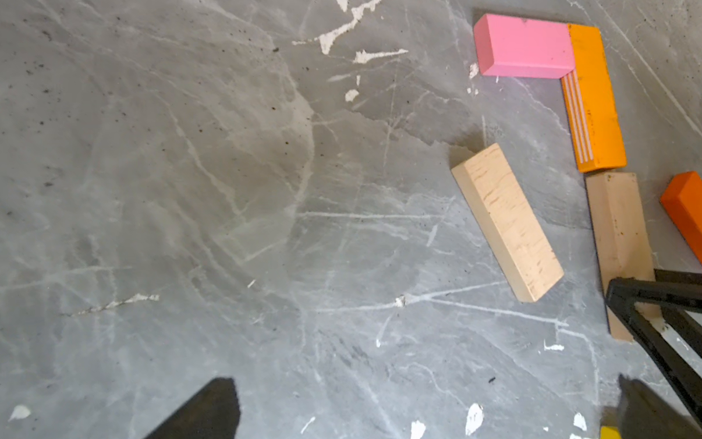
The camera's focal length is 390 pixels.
[request] Which of these is closer to the viewer: the loose tan block @ x=506, y=220 or point x=627, y=107?
[reply] The loose tan block @ x=506, y=220.
[request] Which of these is closer to the viewer: point x=293, y=225 or point x=631, y=1?
[reply] Point x=293, y=225.
[request] How far is point x=339, y=404 from me, looking through this camera?
[reply] 6.8 inches.
[request] Now find how far point x=293, y=225 is from point x=627, y=107.
[reply] 9.2 inches.
[request] How far from the camera would you say point x=154, y=386 is?
[reply] 6.3 inches.
